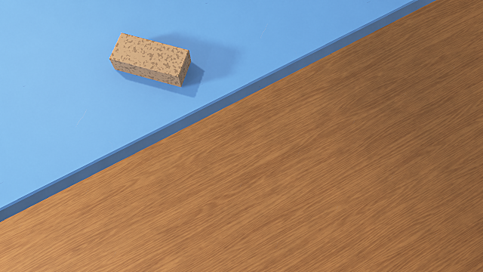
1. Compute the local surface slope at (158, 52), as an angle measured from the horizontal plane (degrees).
0
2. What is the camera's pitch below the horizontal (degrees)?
69
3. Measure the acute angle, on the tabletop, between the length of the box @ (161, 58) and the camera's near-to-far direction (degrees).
75
